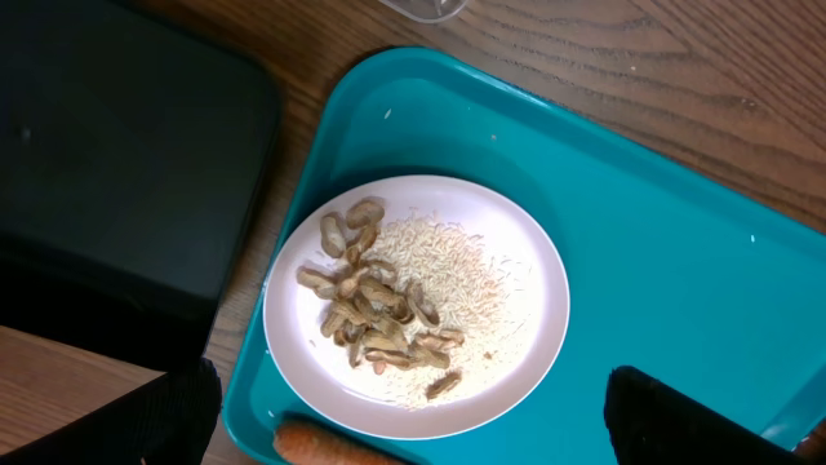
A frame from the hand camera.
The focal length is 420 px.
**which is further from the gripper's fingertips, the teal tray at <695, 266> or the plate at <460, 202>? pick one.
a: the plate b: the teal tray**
b

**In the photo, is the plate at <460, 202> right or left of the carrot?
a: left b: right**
b

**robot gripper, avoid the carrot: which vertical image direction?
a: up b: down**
a

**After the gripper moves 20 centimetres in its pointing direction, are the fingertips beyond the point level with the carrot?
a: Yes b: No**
a

